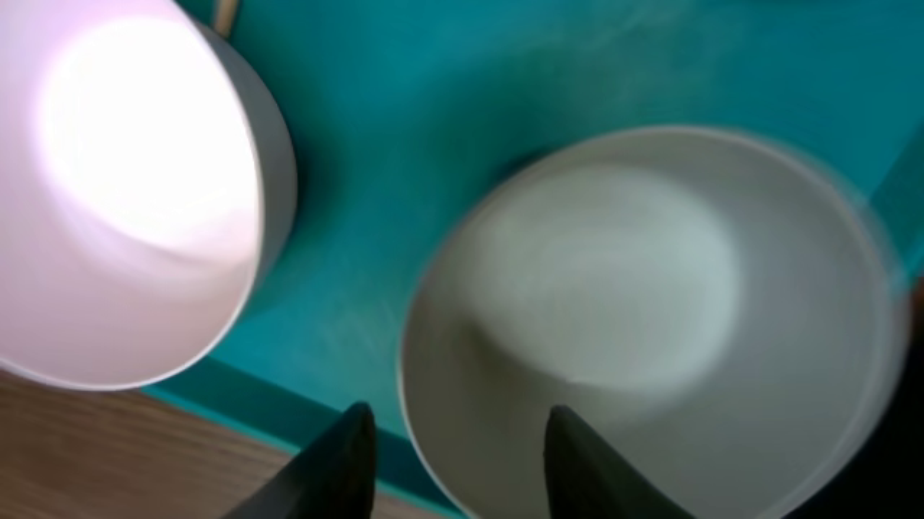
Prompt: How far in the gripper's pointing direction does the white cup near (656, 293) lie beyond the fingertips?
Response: 6.3 centimeters

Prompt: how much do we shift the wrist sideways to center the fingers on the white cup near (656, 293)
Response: 6.4 centimeters right

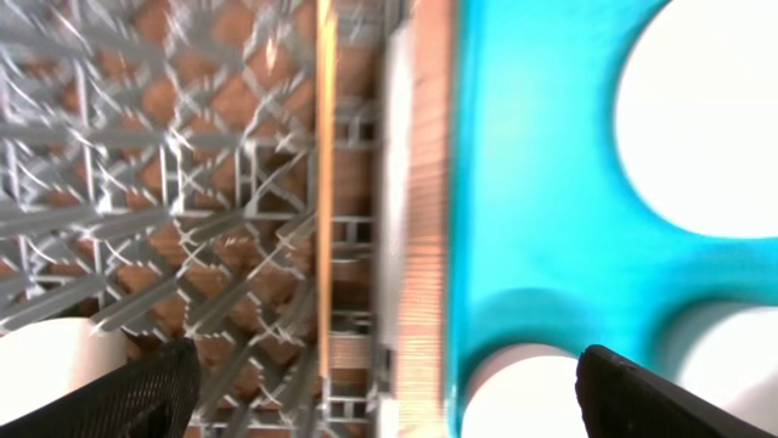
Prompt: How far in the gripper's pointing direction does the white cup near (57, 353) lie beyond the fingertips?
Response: 10.4 centimeters

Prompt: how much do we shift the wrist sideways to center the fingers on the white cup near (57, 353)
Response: 19.9 centimeters left

